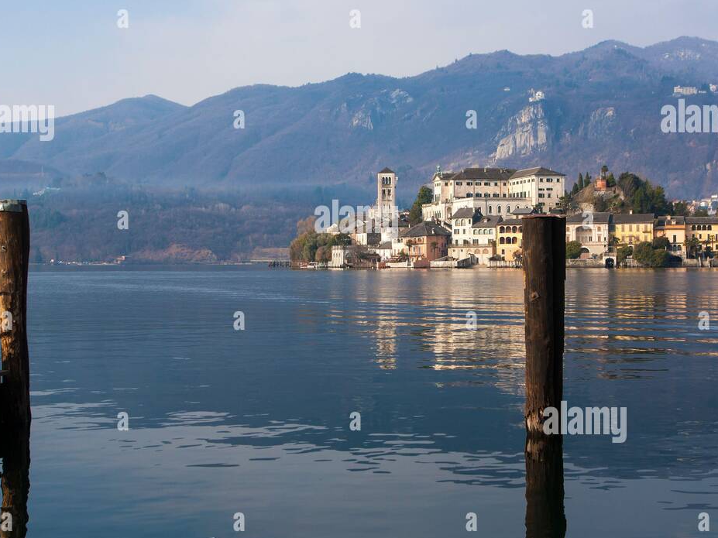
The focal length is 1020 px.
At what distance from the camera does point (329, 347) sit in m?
46.7

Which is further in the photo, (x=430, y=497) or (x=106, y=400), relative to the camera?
(x=106, y=400)

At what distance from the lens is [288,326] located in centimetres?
6131

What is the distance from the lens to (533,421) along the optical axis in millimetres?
20061

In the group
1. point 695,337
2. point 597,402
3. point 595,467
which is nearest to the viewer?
point 595,467

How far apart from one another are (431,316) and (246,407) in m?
40.4

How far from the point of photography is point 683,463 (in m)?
21.1

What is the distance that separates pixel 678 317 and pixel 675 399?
35633 mm

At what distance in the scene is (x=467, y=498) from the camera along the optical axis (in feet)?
59.7

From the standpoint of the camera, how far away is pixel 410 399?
98.6 ft

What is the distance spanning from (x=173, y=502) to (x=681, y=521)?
861cm

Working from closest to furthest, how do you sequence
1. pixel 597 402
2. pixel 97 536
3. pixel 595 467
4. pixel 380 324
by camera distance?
pixel 97 536 → pixel 595 467 → pixel 597 402 → pixel 380 324

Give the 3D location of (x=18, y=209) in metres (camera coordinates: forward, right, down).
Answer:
(22.26, -7.46, -1.30)

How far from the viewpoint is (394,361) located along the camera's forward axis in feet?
131

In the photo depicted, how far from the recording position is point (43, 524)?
55.1 ft

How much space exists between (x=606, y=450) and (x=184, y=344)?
29.0 m

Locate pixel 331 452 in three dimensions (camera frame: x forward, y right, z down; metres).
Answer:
(22.28, -0.59, 4.00)

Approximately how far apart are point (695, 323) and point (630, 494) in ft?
140

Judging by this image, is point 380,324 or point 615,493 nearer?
point 615,493

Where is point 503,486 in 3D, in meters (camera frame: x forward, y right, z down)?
(19.04, 2.68, 4.05)

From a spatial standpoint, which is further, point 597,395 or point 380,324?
point 380,324

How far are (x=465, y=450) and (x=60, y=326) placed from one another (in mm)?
43062

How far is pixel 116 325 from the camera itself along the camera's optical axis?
61.0 metres
